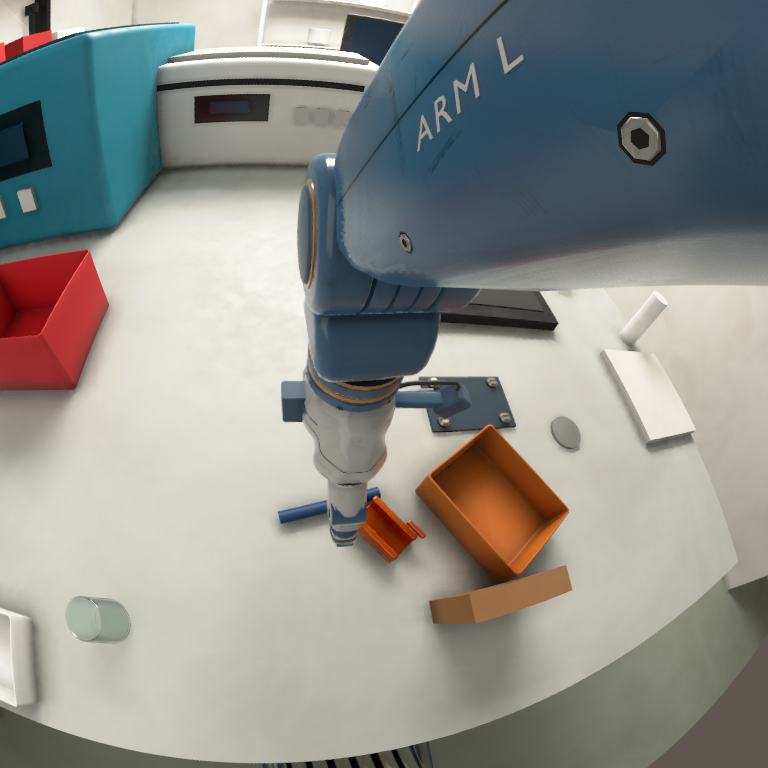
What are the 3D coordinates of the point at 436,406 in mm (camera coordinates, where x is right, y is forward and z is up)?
(38, 261, -16)

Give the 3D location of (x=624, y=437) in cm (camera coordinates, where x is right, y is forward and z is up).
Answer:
(48.2, 61.5, -10.7)

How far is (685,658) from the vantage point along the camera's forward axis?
106.9 cm

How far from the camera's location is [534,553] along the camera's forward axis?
391mm

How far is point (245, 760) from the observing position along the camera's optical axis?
8.82 inches

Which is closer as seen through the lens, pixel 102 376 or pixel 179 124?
pixel 102 376

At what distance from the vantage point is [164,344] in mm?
522

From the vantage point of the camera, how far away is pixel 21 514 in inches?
11.92

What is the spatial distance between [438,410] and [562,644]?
411mm

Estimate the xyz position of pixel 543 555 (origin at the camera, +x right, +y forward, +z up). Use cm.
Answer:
(22.8, 44.7, -24.5)

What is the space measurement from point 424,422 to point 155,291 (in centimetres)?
55.0

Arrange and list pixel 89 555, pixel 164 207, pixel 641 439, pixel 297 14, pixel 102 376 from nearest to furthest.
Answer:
pixel 89 555 < pixel 102 376 < pixel 641 439 < pixel 164 207 < pixel 297 14

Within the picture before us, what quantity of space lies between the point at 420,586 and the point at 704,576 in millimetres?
613

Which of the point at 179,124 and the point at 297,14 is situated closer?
the point at 179,124

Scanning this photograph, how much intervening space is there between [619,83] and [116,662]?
0.530 m

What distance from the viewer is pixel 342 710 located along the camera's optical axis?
289 mm

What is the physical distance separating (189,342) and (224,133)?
30.60 inches

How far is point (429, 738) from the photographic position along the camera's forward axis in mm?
279

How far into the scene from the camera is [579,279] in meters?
0.061

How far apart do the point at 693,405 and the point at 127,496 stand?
2828 millimetres

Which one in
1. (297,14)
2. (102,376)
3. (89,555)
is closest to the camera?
(89,555)

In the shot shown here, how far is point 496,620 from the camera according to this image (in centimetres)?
38.3

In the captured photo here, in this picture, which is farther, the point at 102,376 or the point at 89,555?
the point at 102,376
